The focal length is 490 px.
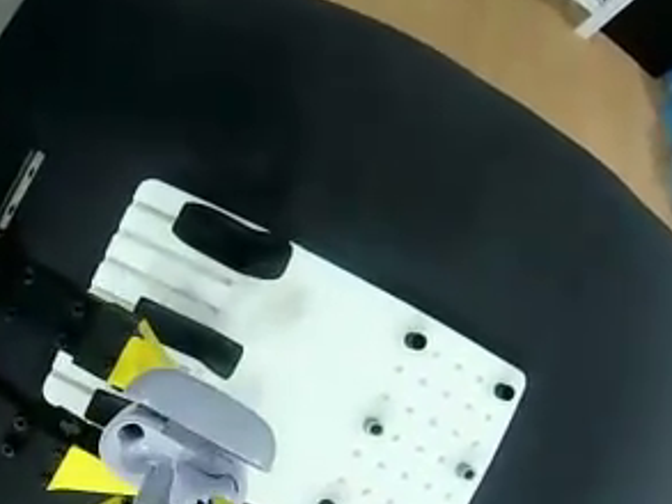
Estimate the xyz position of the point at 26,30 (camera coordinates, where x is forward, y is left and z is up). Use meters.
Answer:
(0.287, 0.215, 0.181)

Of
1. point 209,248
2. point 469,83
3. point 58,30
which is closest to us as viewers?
point 209,248

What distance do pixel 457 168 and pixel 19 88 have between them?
31.7 centimetres

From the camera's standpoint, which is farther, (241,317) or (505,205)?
(505,205)

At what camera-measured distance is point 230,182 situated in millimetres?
304

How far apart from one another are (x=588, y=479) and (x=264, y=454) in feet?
1.130

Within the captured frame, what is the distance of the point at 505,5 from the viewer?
1352 millimetres

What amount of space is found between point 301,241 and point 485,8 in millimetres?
1372

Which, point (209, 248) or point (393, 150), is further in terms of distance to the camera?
point (393, 150)

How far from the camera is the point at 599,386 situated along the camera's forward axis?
351mm

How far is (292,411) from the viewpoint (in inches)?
11.16

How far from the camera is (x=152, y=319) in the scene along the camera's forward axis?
0.251 m

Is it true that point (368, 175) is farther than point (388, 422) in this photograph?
Yes

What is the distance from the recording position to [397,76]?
345 millimetres

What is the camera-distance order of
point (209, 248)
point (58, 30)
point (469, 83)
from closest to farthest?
point (209, 248), point (58, 30), point (469, 83)

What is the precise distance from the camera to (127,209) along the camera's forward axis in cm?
28.5

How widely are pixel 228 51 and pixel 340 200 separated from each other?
0.429 feet

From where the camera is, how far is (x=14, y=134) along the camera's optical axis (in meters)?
0.275

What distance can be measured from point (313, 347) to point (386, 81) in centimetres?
19.7

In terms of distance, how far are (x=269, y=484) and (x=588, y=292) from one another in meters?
0.286

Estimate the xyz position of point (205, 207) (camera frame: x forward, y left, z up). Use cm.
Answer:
(26.8, 7.3, 2.6)

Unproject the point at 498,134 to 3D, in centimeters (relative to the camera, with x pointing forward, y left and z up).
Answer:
(35.8, -13.1, 9.3)

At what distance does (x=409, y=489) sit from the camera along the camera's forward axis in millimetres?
295
